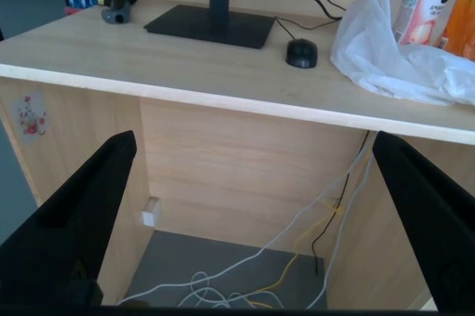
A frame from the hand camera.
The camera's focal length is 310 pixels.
**I'm trying to figure out if the pale wooden counter or the black handheld barcode scanner is closer to the camera. Which?**
the pale wooden counter

**Width of the black computer mouse please.**
approx. 5.3 centimeters

**Which has more distance from the camera: the black computer mouse or the translucent white plastic shopping bag?**
the black computer mouse

